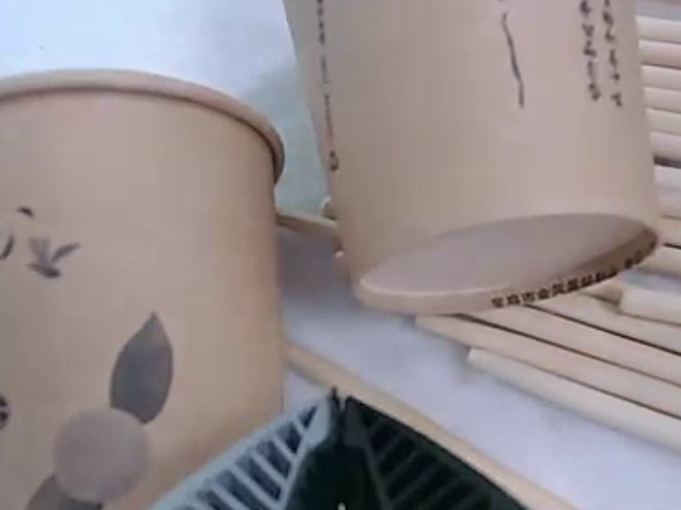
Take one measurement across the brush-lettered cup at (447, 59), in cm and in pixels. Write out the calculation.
Real size ≈ 5.2 cm
Edge pixels: (304, 72), (638, 42)
Size in pixels = √((638 − 304)² + (72 − 42)²) = 335 px
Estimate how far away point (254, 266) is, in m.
0.14
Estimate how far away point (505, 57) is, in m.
0.12
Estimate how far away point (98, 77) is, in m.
0.13
